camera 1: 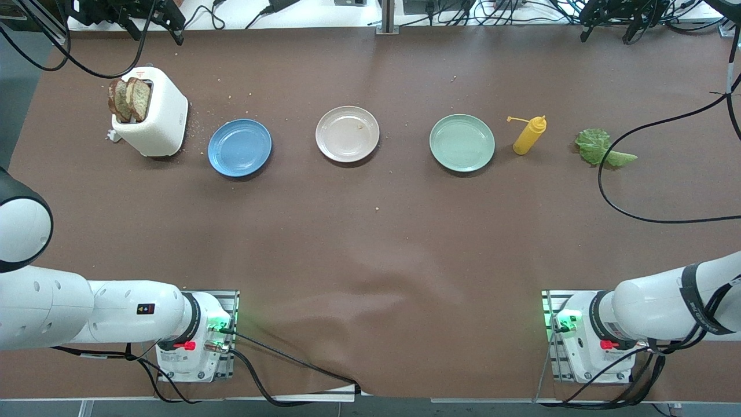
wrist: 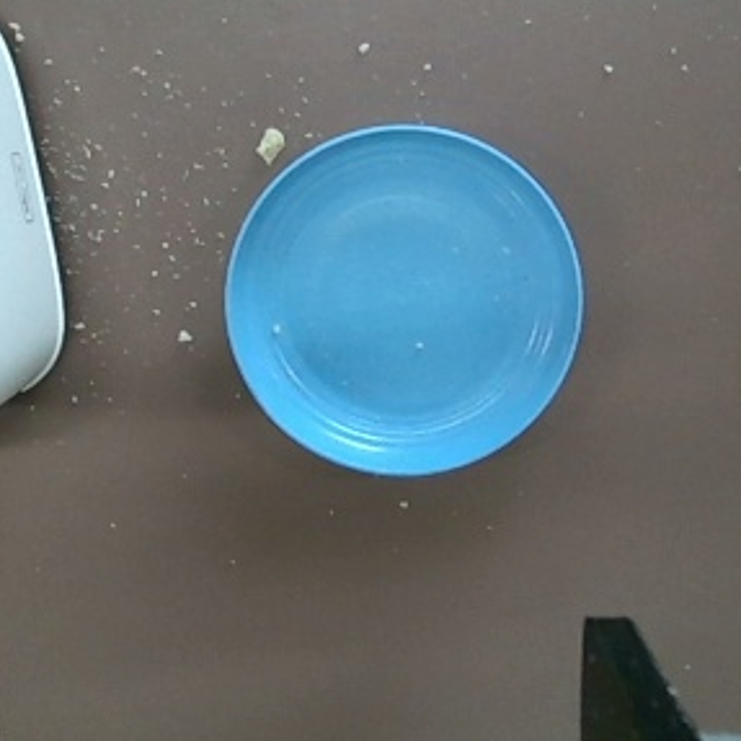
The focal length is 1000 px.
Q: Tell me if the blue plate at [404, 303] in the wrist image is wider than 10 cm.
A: Yep
